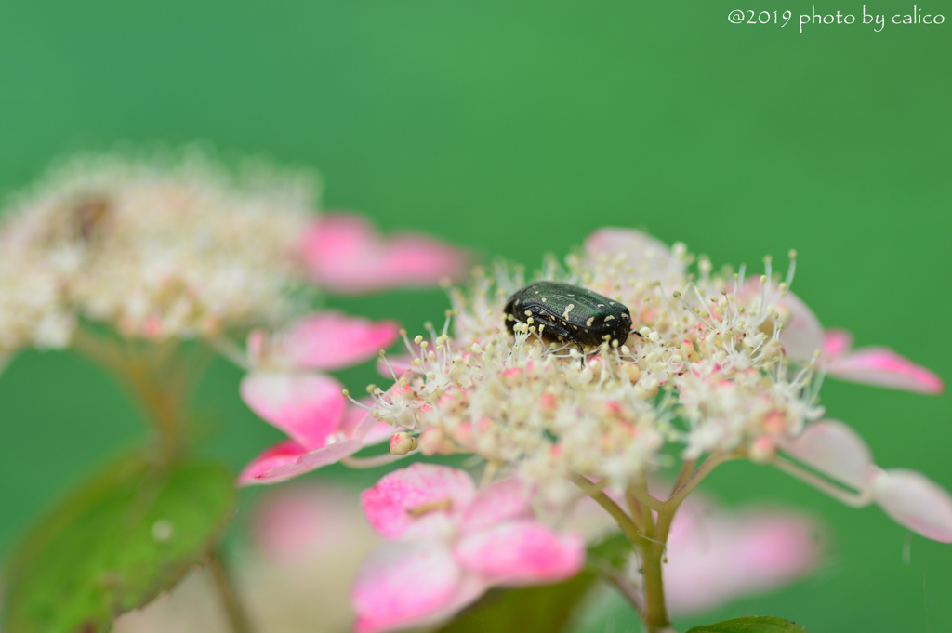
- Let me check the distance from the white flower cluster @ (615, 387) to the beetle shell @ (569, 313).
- 0.010 m.
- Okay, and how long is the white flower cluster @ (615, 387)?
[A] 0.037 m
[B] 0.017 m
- [A] 0.037 m
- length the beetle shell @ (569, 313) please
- 0.011 m.
